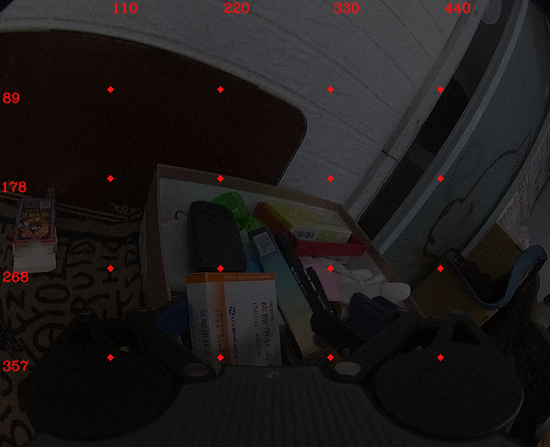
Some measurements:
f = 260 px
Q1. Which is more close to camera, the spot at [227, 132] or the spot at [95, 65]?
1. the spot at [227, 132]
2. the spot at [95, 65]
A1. 2. the spot at [95, 65]

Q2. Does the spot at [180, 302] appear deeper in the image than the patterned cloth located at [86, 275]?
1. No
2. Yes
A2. 1. No

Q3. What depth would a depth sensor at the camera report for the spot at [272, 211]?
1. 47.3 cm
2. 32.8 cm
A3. 2. 32.8 cm

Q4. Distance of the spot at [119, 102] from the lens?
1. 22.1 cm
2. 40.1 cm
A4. 1. 22.1 cm

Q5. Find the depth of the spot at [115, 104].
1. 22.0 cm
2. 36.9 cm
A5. 1. 22.0 cm

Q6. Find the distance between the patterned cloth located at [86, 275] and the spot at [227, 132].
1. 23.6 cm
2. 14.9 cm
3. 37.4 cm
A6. 1. 23.6 cm

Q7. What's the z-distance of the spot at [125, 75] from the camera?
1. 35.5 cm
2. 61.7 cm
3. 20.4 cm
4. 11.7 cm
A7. 3. 20.4 cm

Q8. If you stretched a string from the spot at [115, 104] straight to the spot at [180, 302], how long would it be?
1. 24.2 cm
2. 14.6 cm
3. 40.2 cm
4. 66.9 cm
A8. 1. 24.2 cm

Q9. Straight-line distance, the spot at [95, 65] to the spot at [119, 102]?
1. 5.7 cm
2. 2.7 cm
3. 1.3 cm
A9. 1. 5.7 cm

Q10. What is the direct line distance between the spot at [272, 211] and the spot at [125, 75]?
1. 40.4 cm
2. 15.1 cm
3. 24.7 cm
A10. 3. 24.7 cm

